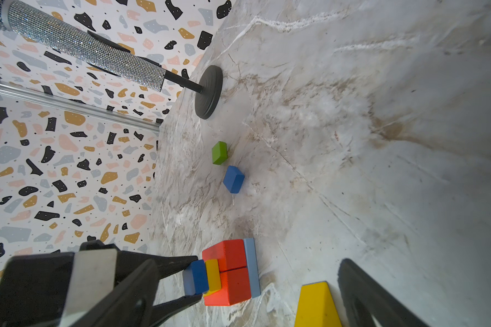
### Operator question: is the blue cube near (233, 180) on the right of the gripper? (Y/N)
N

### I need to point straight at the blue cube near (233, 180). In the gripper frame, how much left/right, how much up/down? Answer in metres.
0.019 m to the left / 0.057 m down

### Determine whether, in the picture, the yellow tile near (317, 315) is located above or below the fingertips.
below

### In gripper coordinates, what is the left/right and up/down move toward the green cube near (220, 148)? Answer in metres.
0.045 m to the left / 0.036 m down

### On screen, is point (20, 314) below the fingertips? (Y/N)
Y

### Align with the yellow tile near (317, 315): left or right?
right

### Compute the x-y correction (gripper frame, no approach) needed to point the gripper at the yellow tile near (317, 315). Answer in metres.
0.054 m to the right / 0.073 m down

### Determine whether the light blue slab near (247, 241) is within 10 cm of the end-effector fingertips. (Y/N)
N

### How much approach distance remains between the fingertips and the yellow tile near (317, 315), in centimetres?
1.5 cm

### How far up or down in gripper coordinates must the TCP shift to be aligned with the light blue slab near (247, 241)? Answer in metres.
0.100 m down

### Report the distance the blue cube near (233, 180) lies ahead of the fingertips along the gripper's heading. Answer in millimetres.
173 mm

